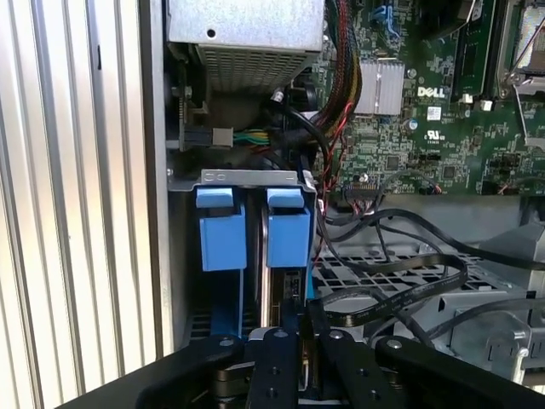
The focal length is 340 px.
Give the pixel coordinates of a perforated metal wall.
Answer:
(383, 276)

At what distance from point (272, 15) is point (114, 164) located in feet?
0.68

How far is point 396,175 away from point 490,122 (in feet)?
0.35

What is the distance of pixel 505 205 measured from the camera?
34.9 centimetres

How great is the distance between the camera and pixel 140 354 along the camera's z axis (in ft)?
1.05

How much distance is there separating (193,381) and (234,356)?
0.044 feet

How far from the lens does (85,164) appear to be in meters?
0.28

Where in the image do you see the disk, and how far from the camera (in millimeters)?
(274,286), 173 millimeters

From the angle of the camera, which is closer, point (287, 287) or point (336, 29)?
point (287, 287)

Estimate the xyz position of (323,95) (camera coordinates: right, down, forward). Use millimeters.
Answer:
(43, -95, 281)

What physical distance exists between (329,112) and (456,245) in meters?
0.19

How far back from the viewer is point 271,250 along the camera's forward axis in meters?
0.16

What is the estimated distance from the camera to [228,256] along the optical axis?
16.0 cm

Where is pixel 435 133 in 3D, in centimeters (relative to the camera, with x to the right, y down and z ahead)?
(15.0, -7.0, 30.8)

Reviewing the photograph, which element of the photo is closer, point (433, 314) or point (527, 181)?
point (433, 314)

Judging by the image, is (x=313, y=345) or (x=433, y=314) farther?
(x=433, y=314)

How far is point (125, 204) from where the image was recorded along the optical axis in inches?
11.59

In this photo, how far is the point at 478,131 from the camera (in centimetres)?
31.1

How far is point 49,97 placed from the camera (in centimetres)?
26.9
